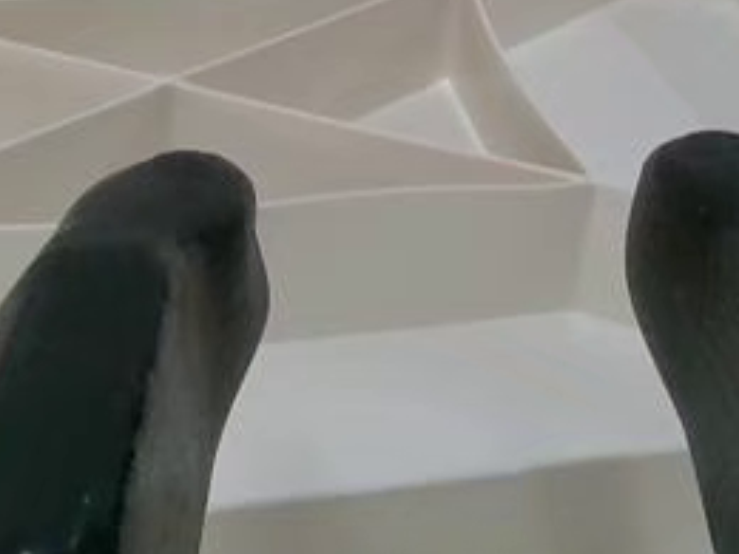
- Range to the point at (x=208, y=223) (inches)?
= 3.4
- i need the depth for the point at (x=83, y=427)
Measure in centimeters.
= 6.3
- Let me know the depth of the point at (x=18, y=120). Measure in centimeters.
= 25.6
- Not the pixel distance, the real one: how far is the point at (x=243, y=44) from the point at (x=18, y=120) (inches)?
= 2.3
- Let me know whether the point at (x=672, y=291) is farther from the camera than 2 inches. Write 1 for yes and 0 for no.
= 1
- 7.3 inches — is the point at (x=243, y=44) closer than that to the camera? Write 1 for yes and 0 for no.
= 0
